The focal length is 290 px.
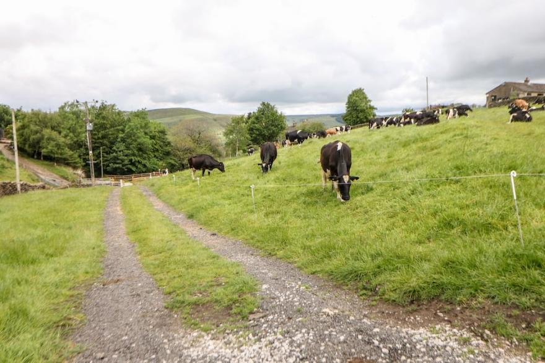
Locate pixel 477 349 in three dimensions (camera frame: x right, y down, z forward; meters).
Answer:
(2.07, 1.70, 2.97)

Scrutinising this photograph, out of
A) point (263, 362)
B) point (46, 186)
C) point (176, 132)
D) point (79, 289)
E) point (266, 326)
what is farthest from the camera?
point (176, 132)

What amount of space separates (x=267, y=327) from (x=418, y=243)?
3.53m

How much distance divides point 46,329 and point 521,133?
17277 millimetres

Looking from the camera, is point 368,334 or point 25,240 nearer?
point 368,334

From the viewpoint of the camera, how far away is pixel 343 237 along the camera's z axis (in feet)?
21.3

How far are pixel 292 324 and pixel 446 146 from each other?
452 inches

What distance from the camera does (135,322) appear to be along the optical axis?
161 inches

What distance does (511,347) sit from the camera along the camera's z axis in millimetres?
2924

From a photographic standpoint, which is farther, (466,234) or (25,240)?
(25,240)

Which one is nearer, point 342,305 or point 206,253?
point 342,305

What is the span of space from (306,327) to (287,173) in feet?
39.5

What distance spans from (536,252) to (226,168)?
2264 centimetres

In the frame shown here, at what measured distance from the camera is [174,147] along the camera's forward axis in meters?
71.8

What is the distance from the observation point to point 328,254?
19.7 feet

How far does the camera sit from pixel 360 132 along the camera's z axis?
92.6 ft

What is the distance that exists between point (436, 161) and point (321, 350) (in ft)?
30.2

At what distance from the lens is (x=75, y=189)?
28625 millimetres

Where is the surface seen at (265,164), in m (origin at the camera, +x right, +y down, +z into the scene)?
(-0.44, -1.05, 18.08)

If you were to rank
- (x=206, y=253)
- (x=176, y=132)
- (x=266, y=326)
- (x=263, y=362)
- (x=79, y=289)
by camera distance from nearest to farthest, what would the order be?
(x=263, y=362) < (x=266, y=326) < (x=79, y=289) < (x=206, y=253) < (x=176, y=132)

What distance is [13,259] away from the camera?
21.6ft

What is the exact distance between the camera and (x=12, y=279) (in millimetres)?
5289

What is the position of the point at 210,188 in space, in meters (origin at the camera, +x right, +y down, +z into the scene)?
(-3.50, 0.37, 16.69)
